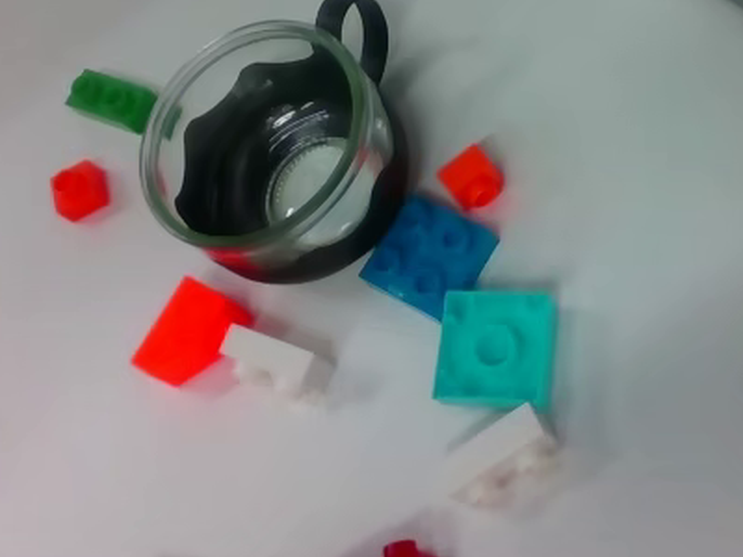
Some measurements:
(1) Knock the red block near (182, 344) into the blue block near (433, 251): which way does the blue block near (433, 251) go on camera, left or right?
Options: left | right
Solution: right
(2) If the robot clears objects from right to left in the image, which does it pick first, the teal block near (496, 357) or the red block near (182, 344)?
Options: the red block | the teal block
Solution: the teal block
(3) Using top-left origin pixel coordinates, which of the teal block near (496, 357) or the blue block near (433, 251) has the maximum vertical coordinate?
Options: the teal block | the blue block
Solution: the teal block
